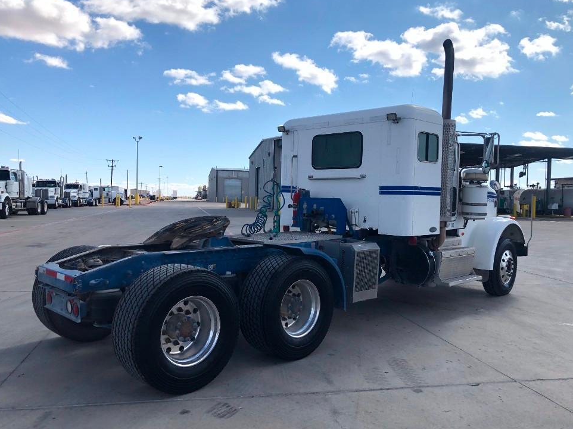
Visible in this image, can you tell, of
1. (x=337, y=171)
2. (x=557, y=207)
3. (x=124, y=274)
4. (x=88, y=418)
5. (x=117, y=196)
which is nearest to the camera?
(x=88, y=418)

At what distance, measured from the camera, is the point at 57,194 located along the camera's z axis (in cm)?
3814

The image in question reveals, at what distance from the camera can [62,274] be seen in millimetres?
4099

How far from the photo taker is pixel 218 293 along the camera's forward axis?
159 inches

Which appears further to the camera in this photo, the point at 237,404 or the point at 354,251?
the point at 354,251

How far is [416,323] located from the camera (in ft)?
20.5

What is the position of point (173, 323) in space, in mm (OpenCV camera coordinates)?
(-954, 921, 3958)

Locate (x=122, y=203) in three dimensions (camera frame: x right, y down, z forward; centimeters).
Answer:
(-2059, -135, 5916)

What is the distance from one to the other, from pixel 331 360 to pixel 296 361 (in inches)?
14.2

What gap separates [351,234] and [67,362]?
376cm

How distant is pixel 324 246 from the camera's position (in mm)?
5596

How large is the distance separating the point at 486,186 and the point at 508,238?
1.55 meters

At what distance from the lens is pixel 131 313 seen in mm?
3622

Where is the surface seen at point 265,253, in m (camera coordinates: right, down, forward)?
(-0.22, 0.41, 5.02)

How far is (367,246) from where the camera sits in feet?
18.3

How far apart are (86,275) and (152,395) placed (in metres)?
1.14

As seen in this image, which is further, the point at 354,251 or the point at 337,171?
the point at 337,171

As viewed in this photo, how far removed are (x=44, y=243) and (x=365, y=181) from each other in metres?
11.5

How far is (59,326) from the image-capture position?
4897 mm

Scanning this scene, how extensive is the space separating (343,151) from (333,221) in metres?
0.99

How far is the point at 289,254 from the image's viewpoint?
4.92m

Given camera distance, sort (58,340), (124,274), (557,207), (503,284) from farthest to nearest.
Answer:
(557,207), (503,284), (58,340), (124,274)

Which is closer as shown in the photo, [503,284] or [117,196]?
[503,284]
